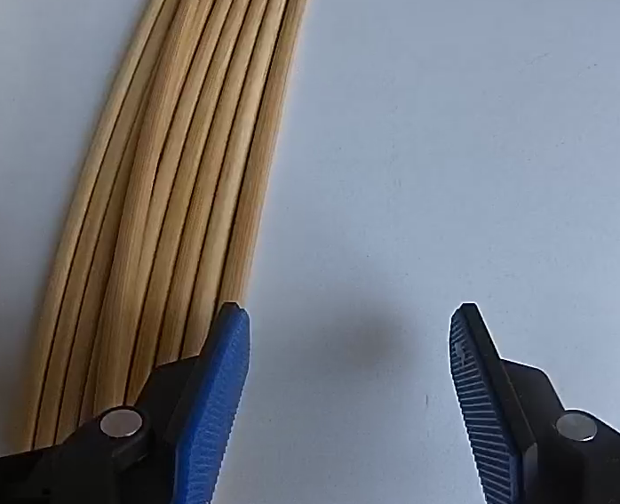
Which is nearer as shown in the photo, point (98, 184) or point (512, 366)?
point (512, 366)

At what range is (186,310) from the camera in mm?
146

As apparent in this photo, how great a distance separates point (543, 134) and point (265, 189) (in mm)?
85

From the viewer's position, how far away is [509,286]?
0.14 metres

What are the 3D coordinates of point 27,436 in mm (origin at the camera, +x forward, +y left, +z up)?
(142, 85, -57)

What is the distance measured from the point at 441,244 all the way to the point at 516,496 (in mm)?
85

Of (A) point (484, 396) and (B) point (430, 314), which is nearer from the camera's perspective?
(A) point (484, 396)

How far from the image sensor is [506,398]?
0.09 m

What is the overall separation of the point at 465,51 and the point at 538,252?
0.231ft

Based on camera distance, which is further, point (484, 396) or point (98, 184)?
point (98, 184)

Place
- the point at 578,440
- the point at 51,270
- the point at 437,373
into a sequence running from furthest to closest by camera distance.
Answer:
1. the point at 51,270
2. the point at 437,373
3. the point at 578,440

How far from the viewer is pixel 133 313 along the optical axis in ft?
0.48

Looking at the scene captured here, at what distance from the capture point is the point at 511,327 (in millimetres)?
137

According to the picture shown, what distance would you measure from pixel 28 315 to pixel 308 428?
95 millimetres

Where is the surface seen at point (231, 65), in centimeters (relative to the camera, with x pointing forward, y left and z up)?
(16.8, 2.6, 5.9)

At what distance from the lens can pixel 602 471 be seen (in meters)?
0.07

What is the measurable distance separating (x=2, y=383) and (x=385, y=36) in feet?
0.55

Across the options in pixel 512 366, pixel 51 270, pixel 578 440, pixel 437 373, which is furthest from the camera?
pixel 51 270

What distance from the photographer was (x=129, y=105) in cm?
17.0

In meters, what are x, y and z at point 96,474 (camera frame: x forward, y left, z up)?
(0.070, 0.031, -0.032)

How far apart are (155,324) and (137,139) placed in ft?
0.20

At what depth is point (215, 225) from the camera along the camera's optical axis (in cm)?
15.2

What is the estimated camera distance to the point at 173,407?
0.09 meters
